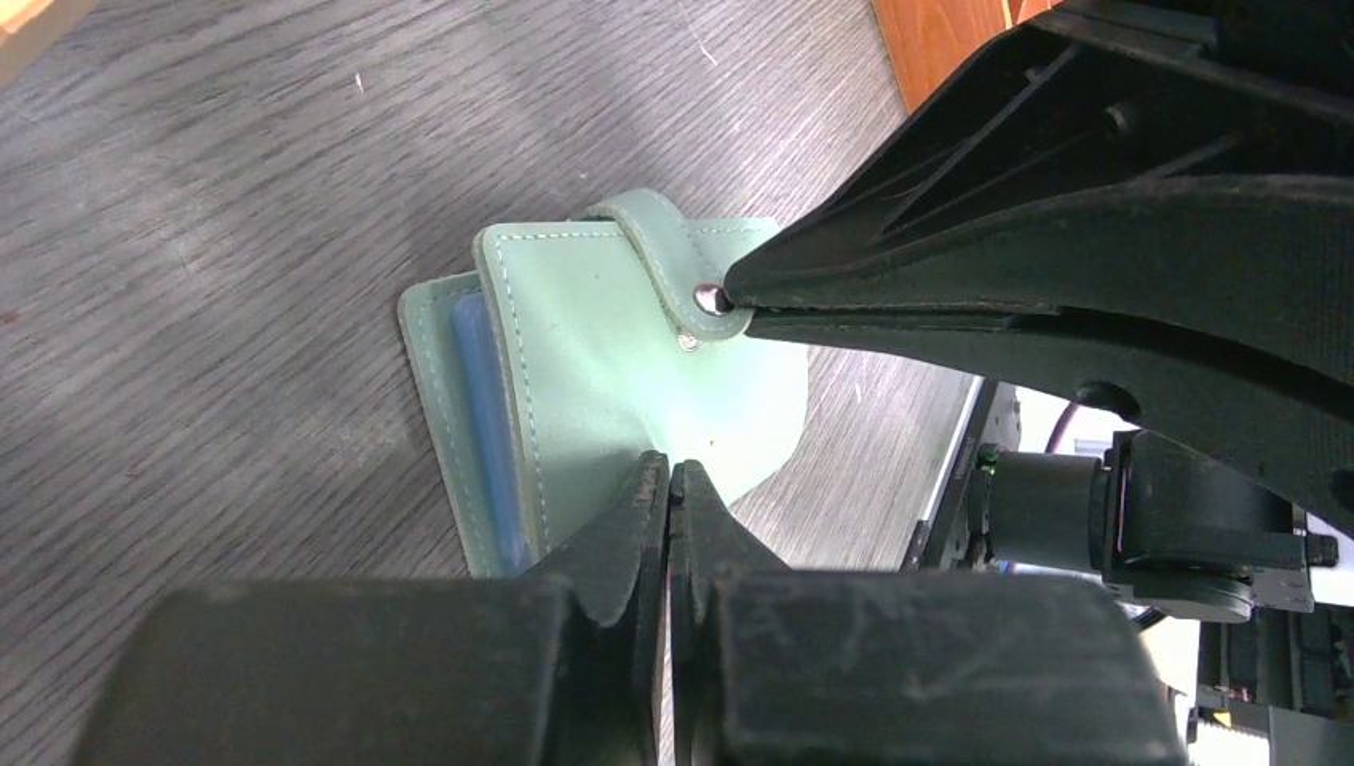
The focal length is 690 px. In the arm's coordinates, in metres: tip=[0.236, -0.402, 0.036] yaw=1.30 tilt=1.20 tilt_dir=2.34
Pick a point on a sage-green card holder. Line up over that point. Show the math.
Sage-green card holder: at (633, 374)
Where the gripper would land: (665, 469)
Error right in the image ≈ -0.010 m
Error up in the image ≈ 0.020 m
Image right, in the arm's axes = (cos(yaw), sin(yaw)) = (cos(1.30), sin(1.30)) = (0.267, 0.964)
Image up, in the arm's axes = (-sin(yaw), cos(yaw)) = (-0.964, 0.267)
Move = error right × image right + error up × image up = -0.010 × (0.267, 0.964) + 0.020 × (-0.964, 0.267) = (-0.022, -0.004) m
Goal = tip + move = (0.236, -0.402) + (-0.022, -0.004) = (0.214, -0.406) m
Length of the move = √((-0.022)² + (-0.004)²) = 0.022 m
Lined up already (within 0.02 m)? 0.022 ≥ 0.02, so no
